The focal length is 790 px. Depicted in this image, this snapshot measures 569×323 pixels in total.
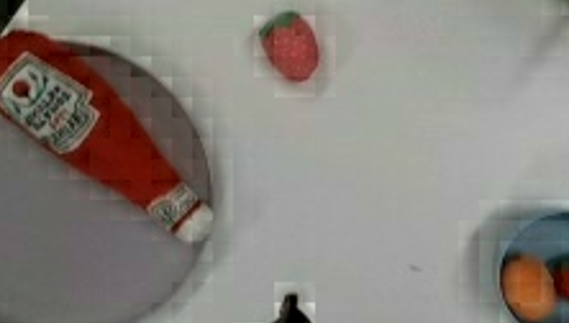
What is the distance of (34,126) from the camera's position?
60.8cm

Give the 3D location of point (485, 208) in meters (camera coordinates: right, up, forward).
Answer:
(0.170, -0.040, 0.656)

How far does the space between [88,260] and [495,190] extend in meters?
0.35

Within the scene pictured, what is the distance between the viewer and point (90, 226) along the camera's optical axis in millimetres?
665

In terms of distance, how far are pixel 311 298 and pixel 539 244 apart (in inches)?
7.73

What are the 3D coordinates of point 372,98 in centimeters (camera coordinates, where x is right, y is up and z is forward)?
(7.5, 5.3, 66.6)

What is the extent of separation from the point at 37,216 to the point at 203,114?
16.1 centimetres

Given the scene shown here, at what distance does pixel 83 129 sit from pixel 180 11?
0.14 meters

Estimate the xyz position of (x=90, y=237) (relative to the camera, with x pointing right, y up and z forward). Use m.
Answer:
(-0.160, -0.063, 0.666)

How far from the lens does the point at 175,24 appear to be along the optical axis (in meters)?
0.67

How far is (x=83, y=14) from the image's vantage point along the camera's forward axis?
0.68 metres

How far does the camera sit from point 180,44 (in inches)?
26.50

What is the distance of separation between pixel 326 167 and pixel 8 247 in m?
0.27

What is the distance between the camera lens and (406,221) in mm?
659

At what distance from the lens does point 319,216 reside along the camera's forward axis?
2.180 feet

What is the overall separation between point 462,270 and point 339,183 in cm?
12.7

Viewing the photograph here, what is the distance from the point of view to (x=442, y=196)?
0.66m

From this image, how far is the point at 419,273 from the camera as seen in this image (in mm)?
656
